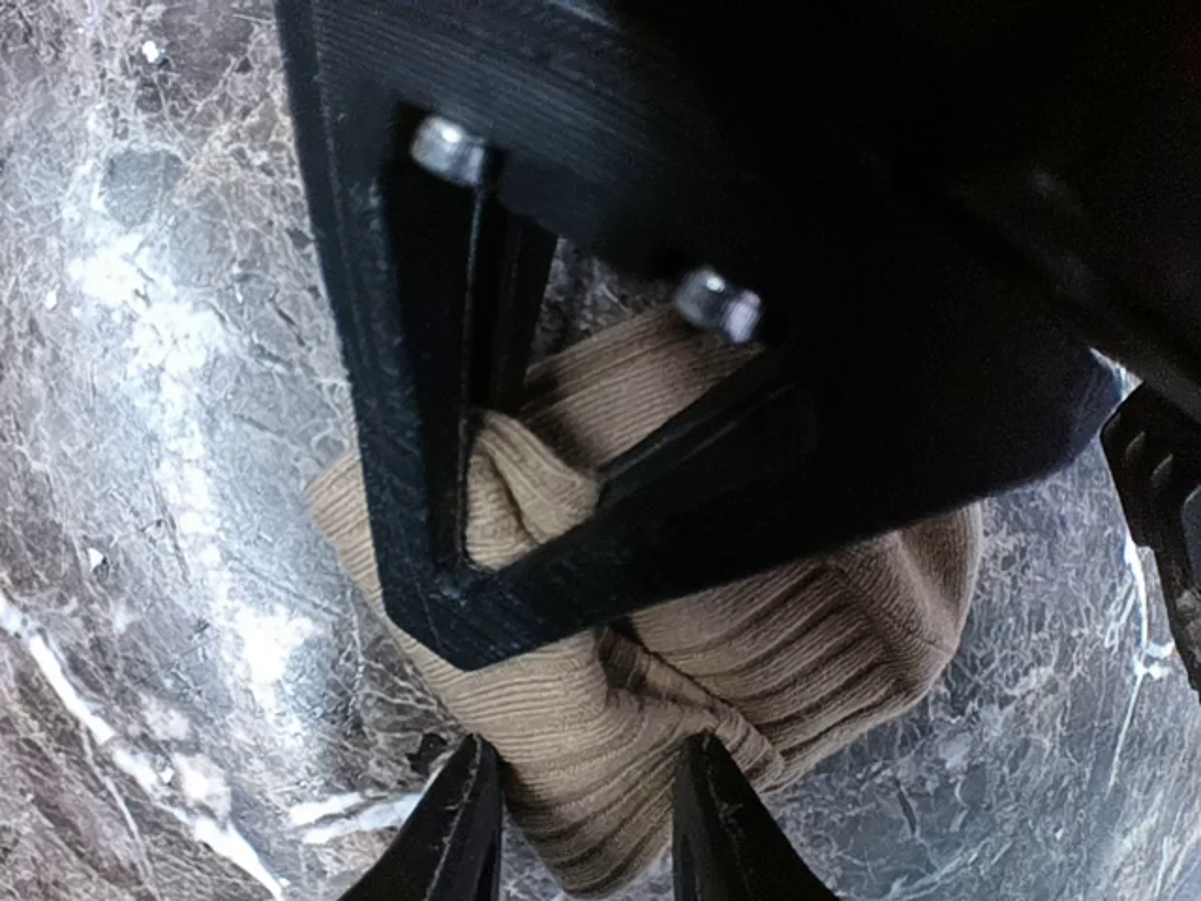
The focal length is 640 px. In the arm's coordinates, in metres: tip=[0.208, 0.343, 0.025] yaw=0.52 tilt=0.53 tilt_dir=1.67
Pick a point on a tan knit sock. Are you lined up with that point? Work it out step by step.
Tan knit sock: at (785, 661)
Going straight down, the gripper lands at: (585, 776)
Error right in the picture ≈ 0.034 m
Error up in the picture ≈ 0.016 m
Picture right, in the arm's axes = (cos(yaw), sin(yaw)) = (cos(0.52), sin(0.52)) = (0.868, 0.497)
Picture up, in the arm's axes = (-sin(yaw), cos(yaw)) = (-0.497, 0.868)
Move = error right × picture right + error up × picture up = 0.034 × (0.868, 0.497) + 0.016 × (-0.497, 0.868) = (0.022, 0.031) m
New position = tip + move = (0.208, 0.343) + (0.022, 0.031) = (0.230, 0.374) m
Length of the move = √(0.022² + 0.031²) = 0.038 m
Lined up (within 0.02 m)? 0.038 ≥ 0.02, so no
